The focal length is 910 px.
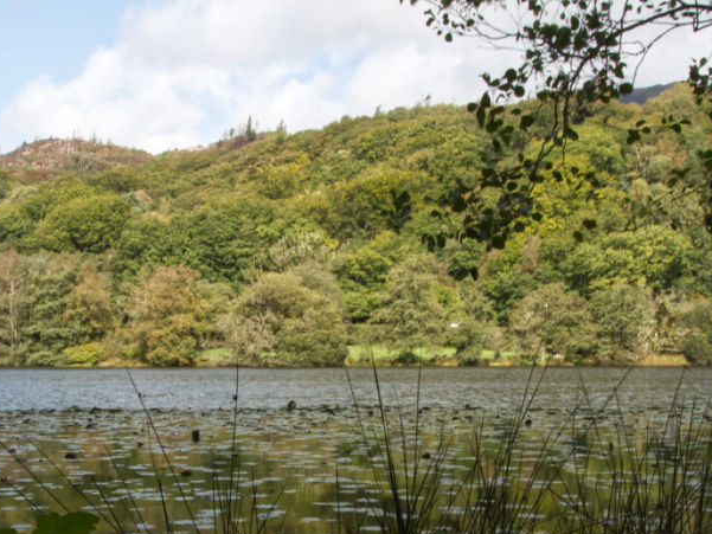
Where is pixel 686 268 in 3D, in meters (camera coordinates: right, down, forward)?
(22.71, 0.09, 64.43)

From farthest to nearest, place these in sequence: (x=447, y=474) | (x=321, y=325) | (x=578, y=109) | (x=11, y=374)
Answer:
(x=321, y=325) > (x=11, y=374) > (x=447, y=474) > (x=578, y=109)

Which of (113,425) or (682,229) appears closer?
(113,425)

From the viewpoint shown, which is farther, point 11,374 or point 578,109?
point 11,374

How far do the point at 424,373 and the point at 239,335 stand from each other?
47.3 feet

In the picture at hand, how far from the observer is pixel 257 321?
57.2 m

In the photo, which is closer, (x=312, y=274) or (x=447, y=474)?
(x=447, y=474)

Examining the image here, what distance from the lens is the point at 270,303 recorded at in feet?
190

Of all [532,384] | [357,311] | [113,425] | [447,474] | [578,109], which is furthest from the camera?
[357,311]

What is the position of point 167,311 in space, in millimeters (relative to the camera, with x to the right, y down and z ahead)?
(-12551, 3001, 59876)

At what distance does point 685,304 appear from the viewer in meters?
57.4

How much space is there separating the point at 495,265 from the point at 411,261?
11.9 m

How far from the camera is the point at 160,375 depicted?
148ft

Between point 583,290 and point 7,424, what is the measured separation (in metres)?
54.1

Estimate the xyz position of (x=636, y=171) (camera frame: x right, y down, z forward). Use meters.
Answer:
(23.95, -8.21, 79.76)

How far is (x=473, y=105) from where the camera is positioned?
4389 millimetres

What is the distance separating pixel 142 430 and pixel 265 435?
2.19 metres

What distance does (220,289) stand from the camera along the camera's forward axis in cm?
6468

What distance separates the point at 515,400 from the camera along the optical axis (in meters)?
21.7

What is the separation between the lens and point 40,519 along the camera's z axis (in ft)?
5.04

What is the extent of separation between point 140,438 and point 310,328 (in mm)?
43613

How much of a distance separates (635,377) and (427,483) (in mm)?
34357

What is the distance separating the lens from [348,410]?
755 inches
